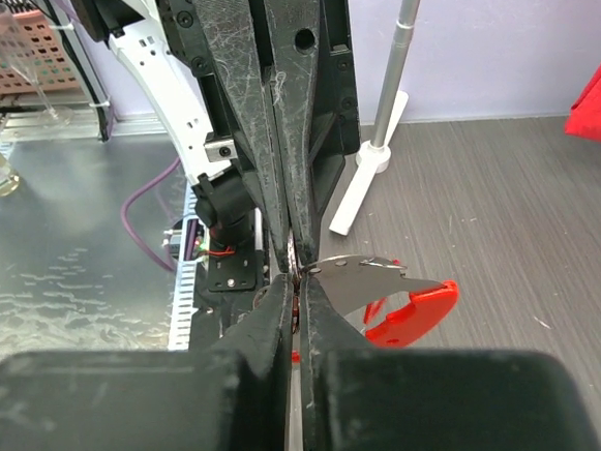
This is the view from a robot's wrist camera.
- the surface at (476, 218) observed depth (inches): 26.0
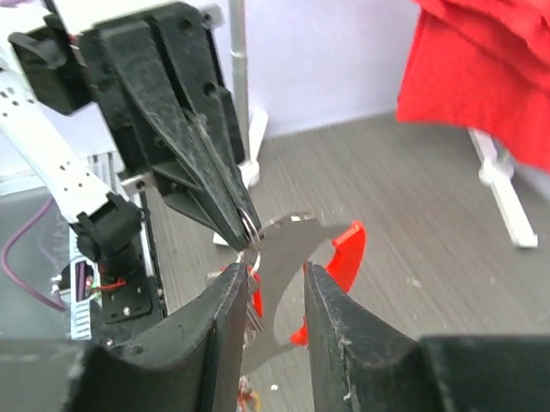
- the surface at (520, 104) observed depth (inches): 25.4
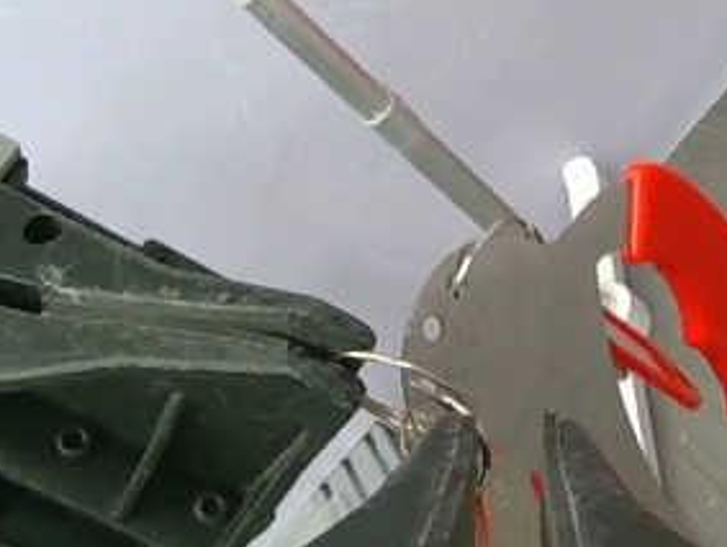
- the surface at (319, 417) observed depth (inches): 6.4
